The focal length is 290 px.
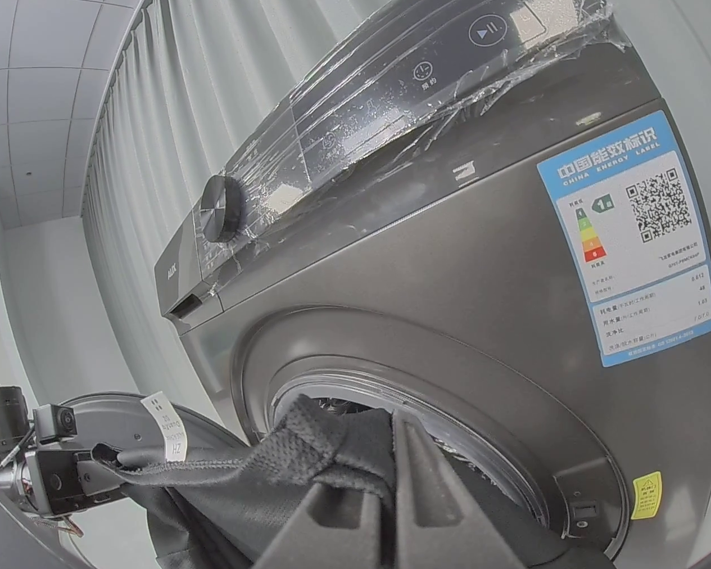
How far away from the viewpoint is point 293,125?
183 millimetres

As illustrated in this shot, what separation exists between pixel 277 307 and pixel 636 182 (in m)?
0.254

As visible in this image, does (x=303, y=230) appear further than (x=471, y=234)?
Yes

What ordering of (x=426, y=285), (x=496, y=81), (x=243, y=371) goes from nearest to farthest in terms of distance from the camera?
(x=496, y=81) < (x=426, y=285) < (x=243, y=371)

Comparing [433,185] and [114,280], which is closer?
[433,185]

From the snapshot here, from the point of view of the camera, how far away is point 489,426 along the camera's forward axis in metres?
0.180

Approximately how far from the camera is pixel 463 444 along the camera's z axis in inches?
7.47

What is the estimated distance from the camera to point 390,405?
0.706 feet

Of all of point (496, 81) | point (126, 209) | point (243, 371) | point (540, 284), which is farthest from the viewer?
point (126, 209)

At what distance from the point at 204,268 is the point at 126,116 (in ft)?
7.299

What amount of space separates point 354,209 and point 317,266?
5.3 cm

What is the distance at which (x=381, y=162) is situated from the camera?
150mm

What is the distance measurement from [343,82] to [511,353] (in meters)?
0.186

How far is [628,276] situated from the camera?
10.2 cm

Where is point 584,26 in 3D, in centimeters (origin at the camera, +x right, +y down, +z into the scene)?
(9.3, -10.6, 7.0)

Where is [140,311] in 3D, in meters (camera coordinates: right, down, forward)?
(-1.816, 0.252, 2.170)

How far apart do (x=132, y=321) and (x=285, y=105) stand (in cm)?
312.2

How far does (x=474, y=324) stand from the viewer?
0.155 metres

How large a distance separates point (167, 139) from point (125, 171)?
0.854 metres

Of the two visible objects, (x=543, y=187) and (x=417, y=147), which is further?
(x=417, y=147)

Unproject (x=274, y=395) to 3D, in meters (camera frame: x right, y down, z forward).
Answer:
(-0.094, 0.128, 0.324)

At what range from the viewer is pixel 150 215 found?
5.049 ft

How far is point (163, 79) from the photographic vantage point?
1147 millimetres
